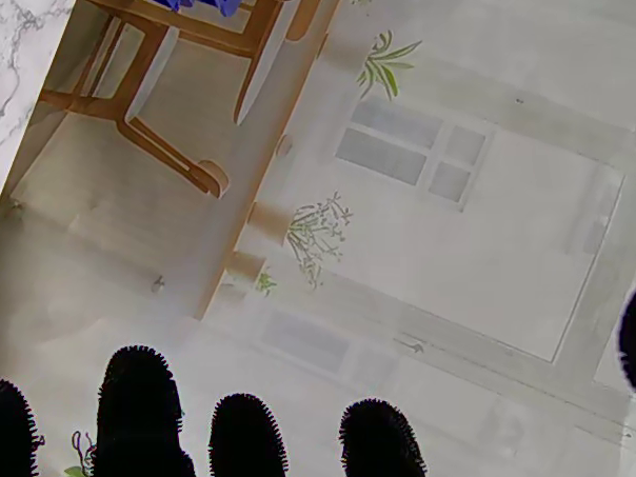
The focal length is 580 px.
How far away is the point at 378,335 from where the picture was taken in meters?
0.622

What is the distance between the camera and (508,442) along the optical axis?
1.953 ft

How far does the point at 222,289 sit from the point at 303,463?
0.693 feet

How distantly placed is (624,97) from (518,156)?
0.137 m

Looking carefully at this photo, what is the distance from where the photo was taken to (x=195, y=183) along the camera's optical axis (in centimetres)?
67.0

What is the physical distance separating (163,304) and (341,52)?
0.354 meters

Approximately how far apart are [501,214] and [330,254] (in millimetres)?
189

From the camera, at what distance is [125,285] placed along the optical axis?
2.086 ft

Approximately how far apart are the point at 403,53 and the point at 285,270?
27.9 centimetres

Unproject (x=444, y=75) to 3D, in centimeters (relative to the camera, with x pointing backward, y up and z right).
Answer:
(-66.3, 18.1, 14.0)

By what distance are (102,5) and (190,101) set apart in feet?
0.525

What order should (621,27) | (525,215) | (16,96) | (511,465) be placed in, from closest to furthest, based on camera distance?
(16,96) < (511,465) < (525,215) < (621,27)

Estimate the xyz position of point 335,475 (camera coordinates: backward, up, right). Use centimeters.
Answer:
(-60.6, -25.5, 1.8)

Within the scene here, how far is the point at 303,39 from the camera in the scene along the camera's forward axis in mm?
687

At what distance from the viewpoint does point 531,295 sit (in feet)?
2.025

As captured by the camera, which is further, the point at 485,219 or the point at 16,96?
the point at 485,219

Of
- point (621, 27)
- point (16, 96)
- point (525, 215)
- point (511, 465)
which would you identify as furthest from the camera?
point (621, 27)

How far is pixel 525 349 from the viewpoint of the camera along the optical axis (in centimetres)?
60.9

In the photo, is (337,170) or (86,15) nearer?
(337,170)

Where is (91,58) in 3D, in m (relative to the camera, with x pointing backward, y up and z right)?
(-0.694, 0.217, -0.276)

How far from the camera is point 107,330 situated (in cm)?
61.0

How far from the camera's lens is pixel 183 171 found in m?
0.673

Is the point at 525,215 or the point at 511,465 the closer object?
the point at 511,465
